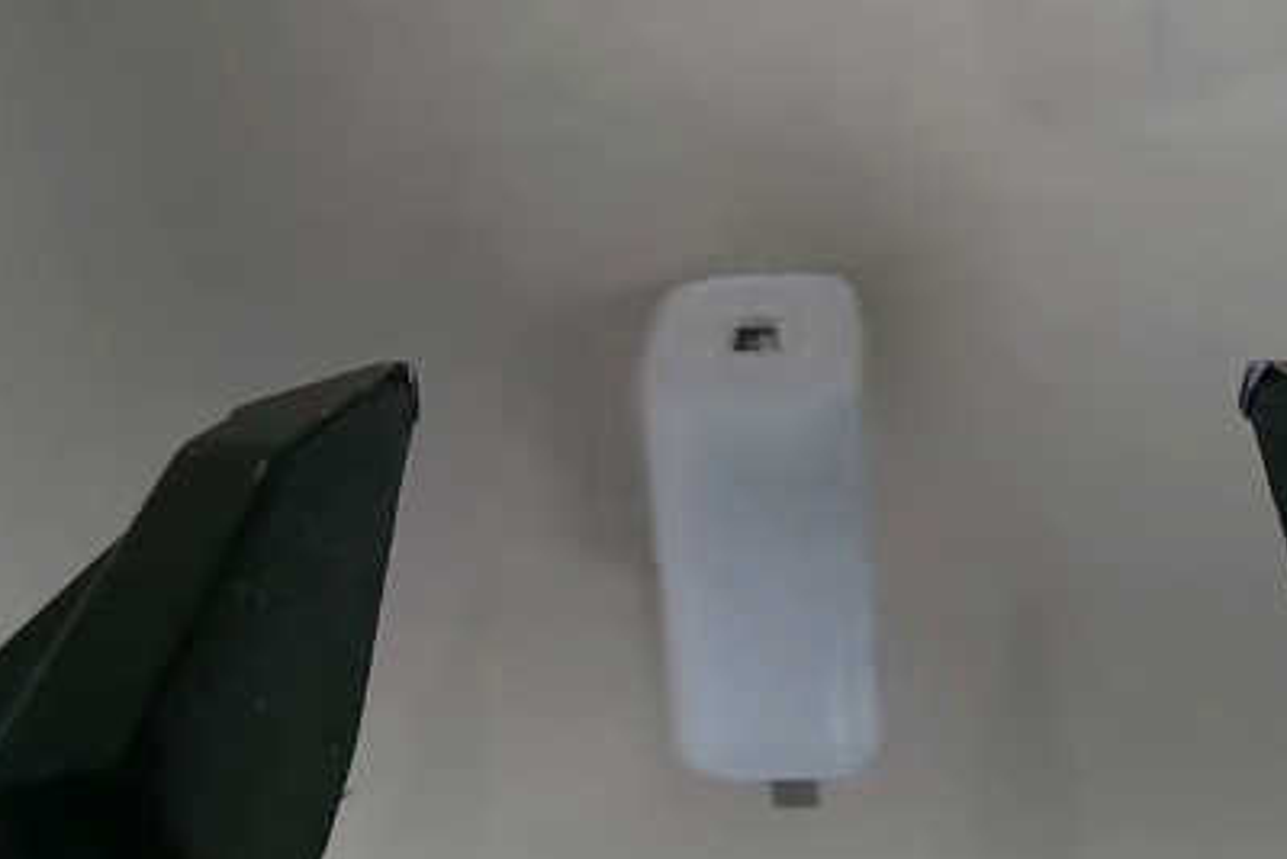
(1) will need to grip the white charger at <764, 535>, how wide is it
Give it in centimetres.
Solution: roughly 2.3 centimetres
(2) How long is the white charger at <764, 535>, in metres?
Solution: roughly 0.056 metres
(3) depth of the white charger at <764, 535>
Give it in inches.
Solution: roughly 5.2 inches
